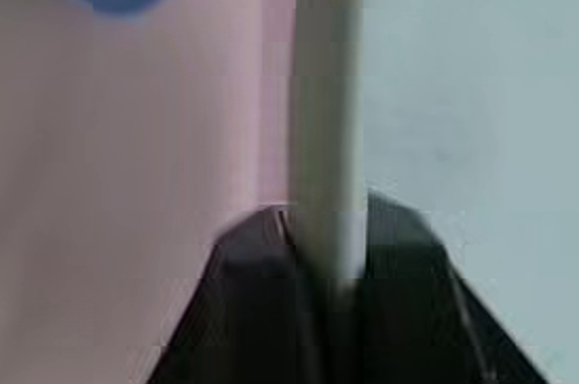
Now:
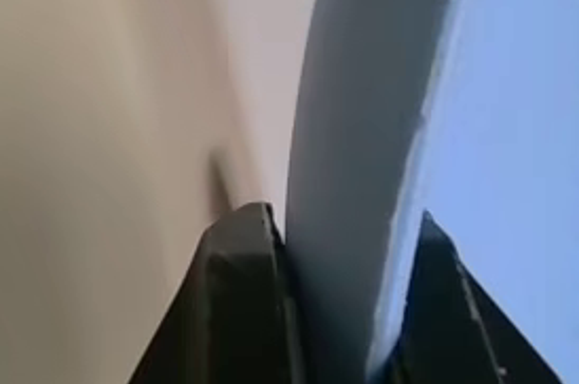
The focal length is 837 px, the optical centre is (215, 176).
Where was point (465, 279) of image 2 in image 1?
on the gripper
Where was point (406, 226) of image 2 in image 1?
moved
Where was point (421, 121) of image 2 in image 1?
moved
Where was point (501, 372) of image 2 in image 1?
on the gripper
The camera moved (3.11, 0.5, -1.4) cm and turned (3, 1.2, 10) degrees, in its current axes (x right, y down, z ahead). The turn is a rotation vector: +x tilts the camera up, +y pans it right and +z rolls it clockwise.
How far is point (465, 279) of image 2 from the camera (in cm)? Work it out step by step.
Match in image 1: it moves with the camera, so can't triangulate
Estimated depth ≈ 7.4 cm
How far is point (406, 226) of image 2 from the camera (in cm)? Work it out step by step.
Match in image 1: it moved, so can't triangulate
Estimated depth ≈ 6.5 cm
